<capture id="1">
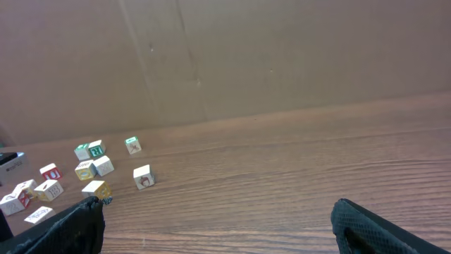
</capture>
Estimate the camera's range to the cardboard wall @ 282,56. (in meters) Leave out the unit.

0.550

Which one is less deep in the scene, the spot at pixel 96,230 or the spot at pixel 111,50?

spot at pixel 96,230

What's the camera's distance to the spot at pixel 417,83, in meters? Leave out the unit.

0.535

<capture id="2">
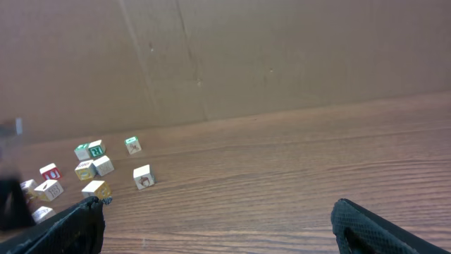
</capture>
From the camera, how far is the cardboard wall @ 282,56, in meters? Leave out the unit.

0.551

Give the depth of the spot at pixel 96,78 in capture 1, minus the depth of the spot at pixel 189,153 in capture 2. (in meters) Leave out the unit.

0.141

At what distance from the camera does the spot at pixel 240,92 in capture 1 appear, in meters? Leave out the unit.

0.607

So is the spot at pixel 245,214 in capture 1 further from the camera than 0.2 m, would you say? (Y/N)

Y

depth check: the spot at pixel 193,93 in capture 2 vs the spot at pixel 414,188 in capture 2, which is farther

spot at pixel 193,93 in capture 2

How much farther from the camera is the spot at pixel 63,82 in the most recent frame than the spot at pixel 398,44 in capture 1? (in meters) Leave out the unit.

0.175

